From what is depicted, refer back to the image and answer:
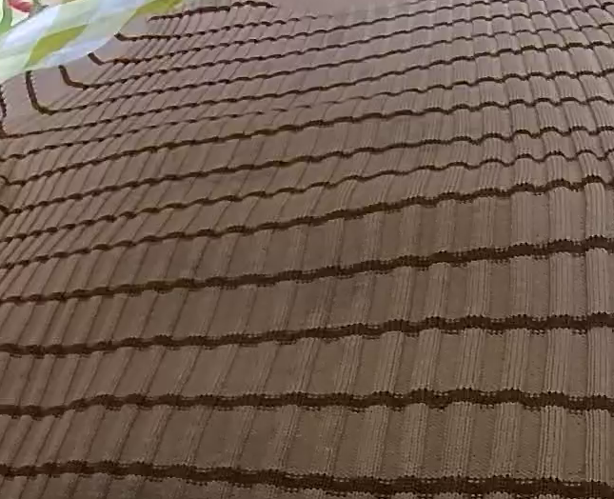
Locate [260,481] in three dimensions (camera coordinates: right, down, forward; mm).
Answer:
(-14, 64, 190)

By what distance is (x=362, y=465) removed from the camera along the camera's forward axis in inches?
7.25

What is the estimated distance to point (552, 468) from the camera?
0.552 feet

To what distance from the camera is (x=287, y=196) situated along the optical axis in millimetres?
289

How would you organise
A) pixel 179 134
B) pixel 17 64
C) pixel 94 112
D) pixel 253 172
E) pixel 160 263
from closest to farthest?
1. pixel 160 263
2. pixel 253 172
3. pixel 179 134
4. pixel 94 112
5. pixel 17 64

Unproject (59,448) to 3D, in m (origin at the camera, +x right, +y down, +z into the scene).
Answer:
(-0.086, 0.063, 0.227)

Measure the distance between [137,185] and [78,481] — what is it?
6.87 inches

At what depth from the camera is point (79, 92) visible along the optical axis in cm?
47.2

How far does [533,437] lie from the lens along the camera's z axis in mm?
177

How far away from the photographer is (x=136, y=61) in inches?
19.10

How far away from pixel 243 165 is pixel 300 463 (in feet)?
0.558

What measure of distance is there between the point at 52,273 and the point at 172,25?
27.0 centimetres

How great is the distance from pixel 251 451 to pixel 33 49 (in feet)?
1.851

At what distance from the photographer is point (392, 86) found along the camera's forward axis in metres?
0.350

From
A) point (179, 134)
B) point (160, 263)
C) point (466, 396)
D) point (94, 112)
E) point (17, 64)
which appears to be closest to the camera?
point (466, 396)

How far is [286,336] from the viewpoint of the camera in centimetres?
23.2

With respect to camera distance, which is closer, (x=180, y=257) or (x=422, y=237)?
(x=422, y=237)

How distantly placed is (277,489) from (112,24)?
527mm

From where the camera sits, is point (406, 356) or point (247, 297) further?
point (247, 297)

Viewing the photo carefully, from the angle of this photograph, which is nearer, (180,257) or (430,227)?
(430,227)

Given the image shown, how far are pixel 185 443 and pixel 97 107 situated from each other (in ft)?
0.980

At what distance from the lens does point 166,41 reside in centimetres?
49.6

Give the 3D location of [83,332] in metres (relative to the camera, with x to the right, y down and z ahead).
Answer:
(-0.088, 0.029, 0.269)
